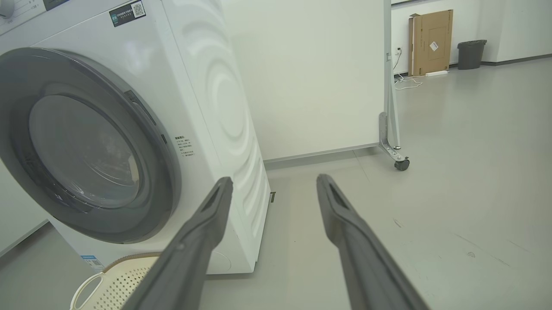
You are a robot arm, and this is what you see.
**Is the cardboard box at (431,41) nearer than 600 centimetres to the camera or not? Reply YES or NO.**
YES.

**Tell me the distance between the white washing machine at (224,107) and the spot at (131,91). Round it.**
Roughly 22 centimetres.

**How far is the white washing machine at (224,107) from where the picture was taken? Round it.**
Roughly 58 centimetres.

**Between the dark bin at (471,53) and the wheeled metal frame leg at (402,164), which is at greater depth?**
The dark bin.

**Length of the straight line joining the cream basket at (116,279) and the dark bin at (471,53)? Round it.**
Roughly 383 centimetres.

